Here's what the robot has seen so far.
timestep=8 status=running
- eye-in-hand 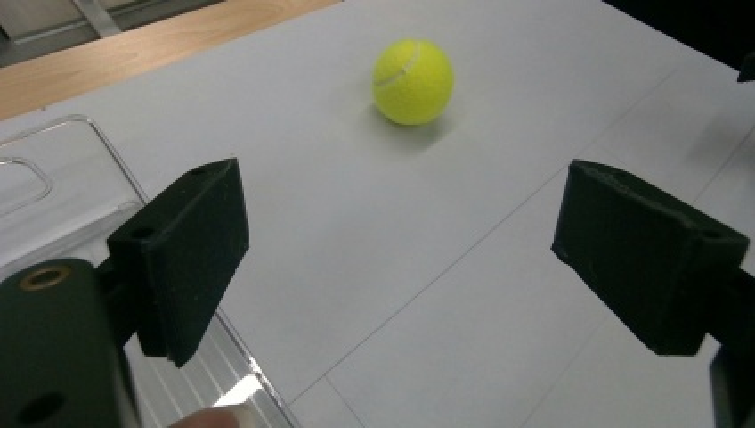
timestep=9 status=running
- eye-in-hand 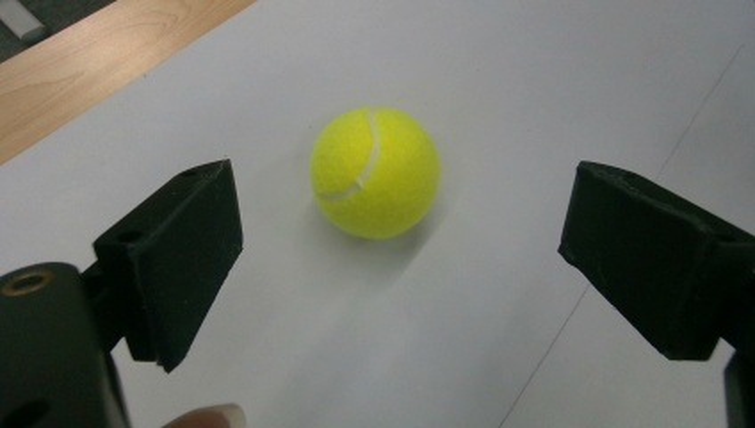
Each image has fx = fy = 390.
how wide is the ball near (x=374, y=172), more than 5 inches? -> no
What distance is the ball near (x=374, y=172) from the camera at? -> around 6.6 inches
